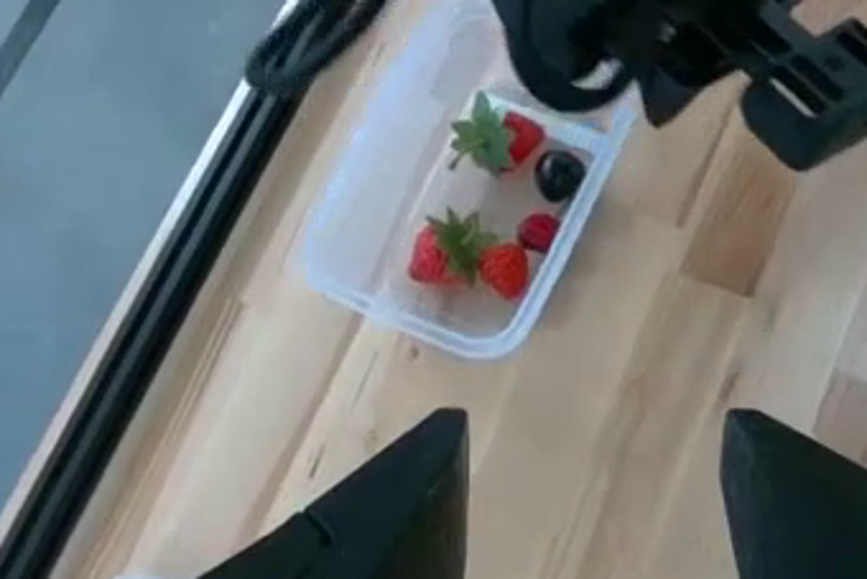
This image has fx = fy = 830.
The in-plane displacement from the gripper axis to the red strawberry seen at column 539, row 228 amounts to 1.0 cm to the left and 4.9 cm down.
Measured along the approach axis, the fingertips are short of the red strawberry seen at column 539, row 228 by 30.7 cm.
